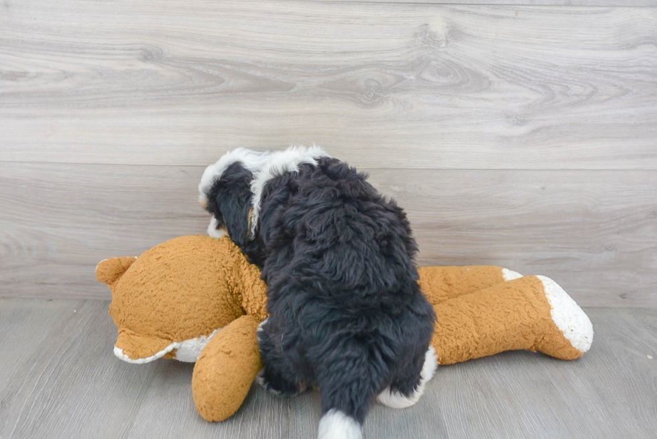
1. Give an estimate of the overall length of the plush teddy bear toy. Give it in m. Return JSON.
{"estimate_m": 0.640}
